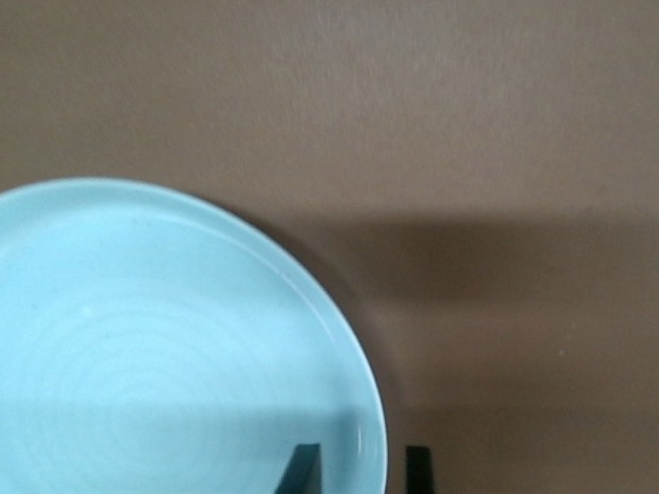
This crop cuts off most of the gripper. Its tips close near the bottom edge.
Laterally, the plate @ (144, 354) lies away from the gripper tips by 8 cm to the left.
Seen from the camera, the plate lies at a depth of 19 cm.
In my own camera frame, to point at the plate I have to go up.
